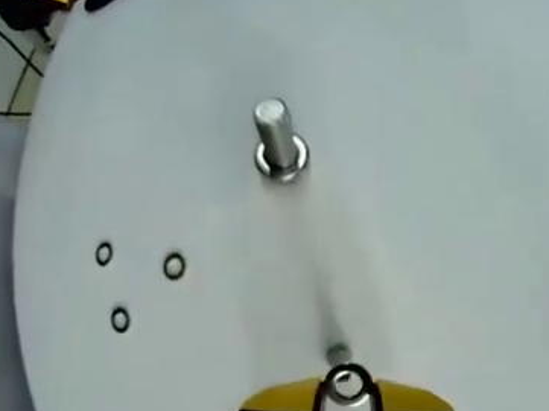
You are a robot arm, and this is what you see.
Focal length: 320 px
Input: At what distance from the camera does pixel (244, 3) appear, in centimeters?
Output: Pixel (244, 3) sits about 30 cm away.
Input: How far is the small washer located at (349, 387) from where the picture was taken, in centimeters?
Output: 11 cm or so.
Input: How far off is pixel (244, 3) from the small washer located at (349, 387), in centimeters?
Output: Close to 36 cm.
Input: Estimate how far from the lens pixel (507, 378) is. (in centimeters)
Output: Depth: 15 cm.
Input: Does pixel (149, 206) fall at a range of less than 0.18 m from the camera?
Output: Nope
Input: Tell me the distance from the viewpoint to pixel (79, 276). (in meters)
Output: Roughly 0.23 m from the viewpoint.
